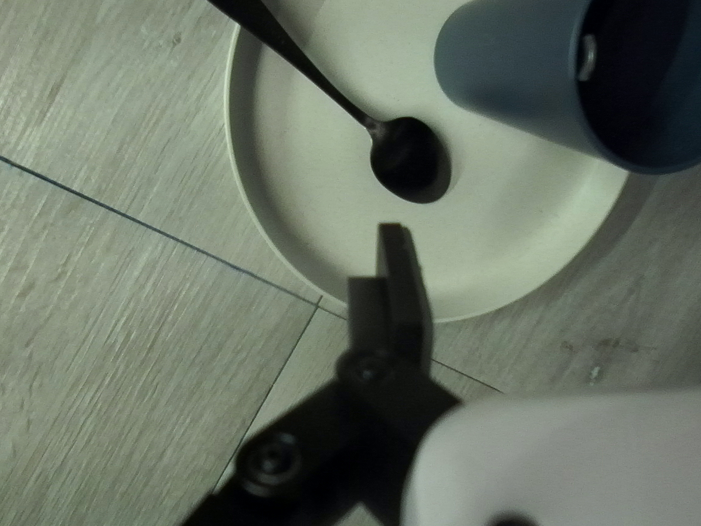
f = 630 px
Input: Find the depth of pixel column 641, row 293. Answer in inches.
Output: 17.8
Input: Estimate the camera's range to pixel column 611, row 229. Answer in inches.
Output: 16.9
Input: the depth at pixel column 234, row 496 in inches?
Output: 3.8
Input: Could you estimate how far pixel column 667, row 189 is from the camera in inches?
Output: 17.1
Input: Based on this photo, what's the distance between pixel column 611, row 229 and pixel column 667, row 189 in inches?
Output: 1.9
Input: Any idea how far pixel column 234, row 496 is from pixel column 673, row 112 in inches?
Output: 9.8
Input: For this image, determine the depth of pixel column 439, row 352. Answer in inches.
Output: 16.5
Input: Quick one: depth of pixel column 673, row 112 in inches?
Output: 10.5
